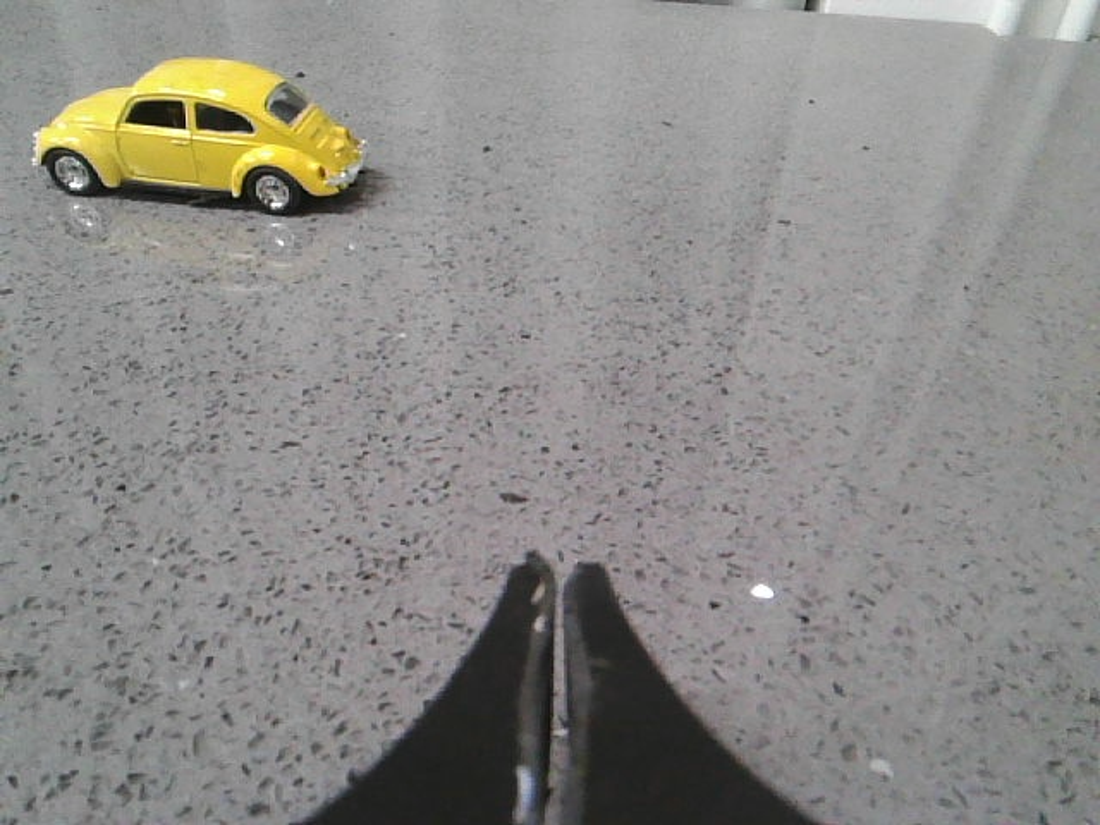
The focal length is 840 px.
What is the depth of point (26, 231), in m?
0.275
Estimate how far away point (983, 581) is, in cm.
18.2
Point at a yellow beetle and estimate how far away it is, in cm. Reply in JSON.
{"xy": [198, 136], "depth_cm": 28.4}
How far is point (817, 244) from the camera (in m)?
0.305
